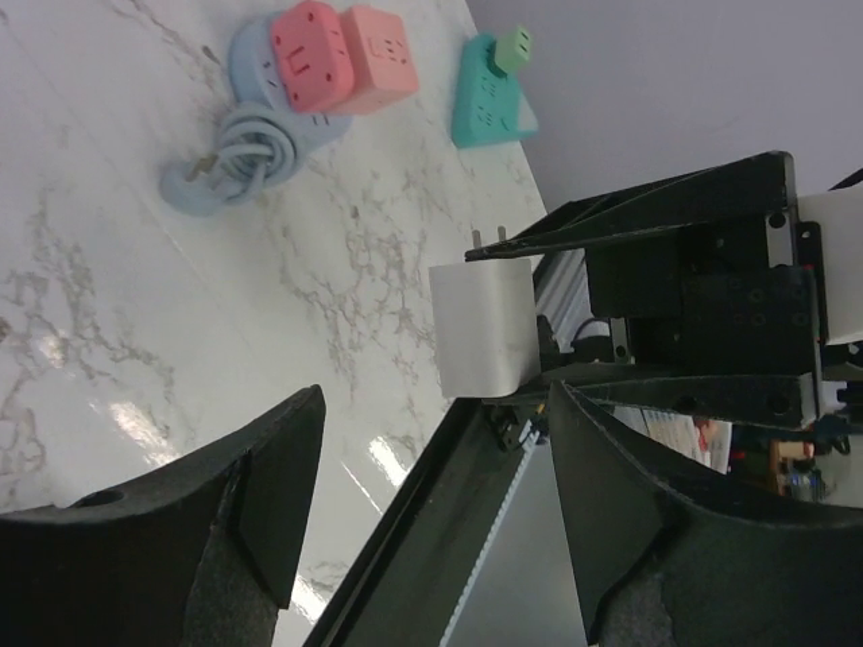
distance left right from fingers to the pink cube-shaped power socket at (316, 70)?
Roughly 8.3 centimeters left for the pink cube-shaped power socket at (316, 70).

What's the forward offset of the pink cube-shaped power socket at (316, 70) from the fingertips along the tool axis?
28.8 centimeters along the approach axis.

